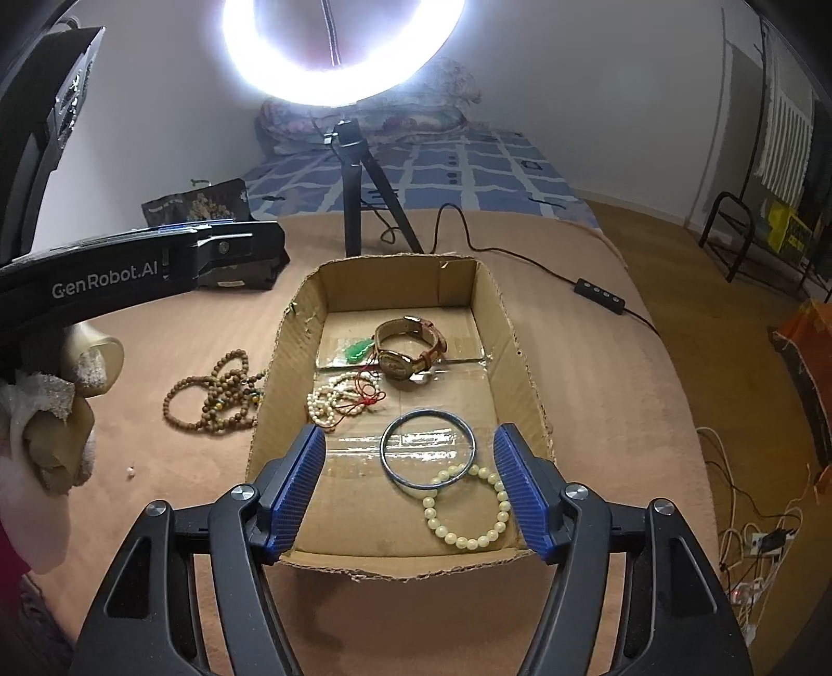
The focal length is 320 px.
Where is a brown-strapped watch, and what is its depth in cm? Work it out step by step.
Location: (397, 364)
Edge pixels: (376, 355), (443, 337)
Span in pixels = √((443 − 376)² + (355 − 337)²) = 69 px
True span ≈ 5.9 cm
Distance from the camera = focal length × true span / span in pixels = 320 × 5.9 / 69 = 27.4 cm
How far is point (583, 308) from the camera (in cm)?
33.8
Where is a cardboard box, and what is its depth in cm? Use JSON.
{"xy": [362, 524], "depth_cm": 19.2}
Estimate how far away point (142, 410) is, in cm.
26.0
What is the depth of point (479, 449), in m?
0.23
